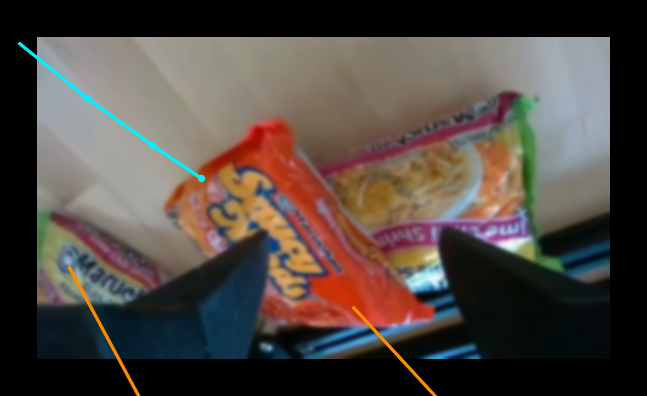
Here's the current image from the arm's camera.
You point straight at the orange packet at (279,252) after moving 34 millimetres to the left and 26 millimetres down.
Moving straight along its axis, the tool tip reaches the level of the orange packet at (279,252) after 39 millimetres.
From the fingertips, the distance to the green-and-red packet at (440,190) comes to 63 millimetres.
